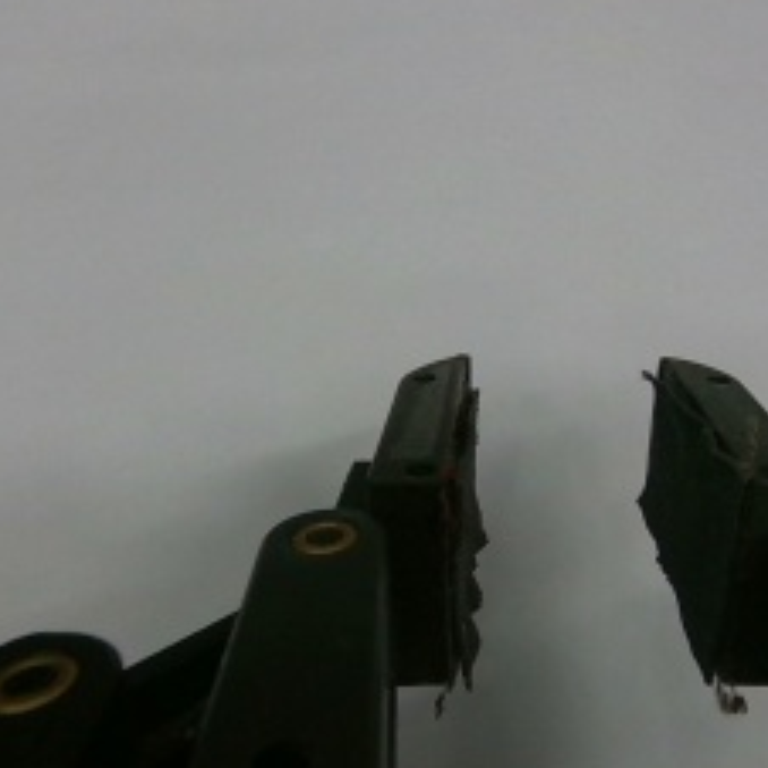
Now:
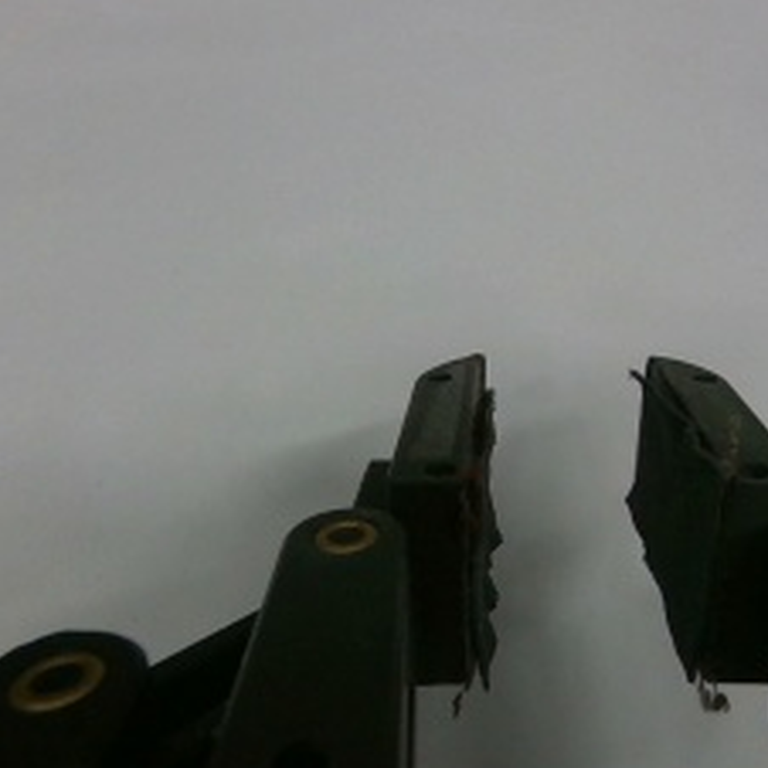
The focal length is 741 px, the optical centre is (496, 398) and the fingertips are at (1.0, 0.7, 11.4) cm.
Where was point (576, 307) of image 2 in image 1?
[594, 319]
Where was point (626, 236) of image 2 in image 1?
[648, 251]
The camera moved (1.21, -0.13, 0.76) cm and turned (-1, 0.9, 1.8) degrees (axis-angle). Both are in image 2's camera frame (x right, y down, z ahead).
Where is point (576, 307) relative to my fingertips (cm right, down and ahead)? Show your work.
Same point in image 1: (594, 319)
Lens distortion: small
With the camera's turn undone = (594, 319) rotated by (1, -0.9, -1.8) degrees = (580, 303)
Parallax in x = 580 - 576 = 4 px, too small to triangulate
Depth by eye: about 18.1 cm
Right of the camera = (x - centre x) * depth / focal length = (576 - 496) * 18.1 / 741 = 2.0 cm
Down from the camera = (y - centre y) * depth / focal length = (307 - 398) * 18.1 / 741 = -2.2 cm
Offset = (right, down, depth) - fingertips = (2.0, -2.2, 18.1) - (1.0, 0.7, 11.4) = (1.0, -2.9, 6.7) cm
If I closed now, would that point be between the fingertips? no
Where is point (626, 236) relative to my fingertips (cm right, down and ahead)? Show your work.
Same point in image 1: (648, 251)
Lens distortion: small
With the camera's turn undone = (648, 251) rotated by (1, -0.9, -1.8) degrees = (632, 233)
Parallax in x = 632 - 626 = 6 px, too small to triangulate
Depth by eye: about 19.5 cm
Right of the camera = (x - centre x) * depth / focal length = (626 - 496) * 19.5 / 741 = 3.4 cm
Down from the camera = (y - centre y) * depth / focal length = (236 - 398) * 19.5 / 741 = -4.3 cm
Offset = (right, down, depth) - fingertips = (3.4, -4.3, 19.5) - (1.0, 0.7, 11.4) = (2.4, -5.0, 8.1) cm
If I closed now, would that point be between the fingertips? no
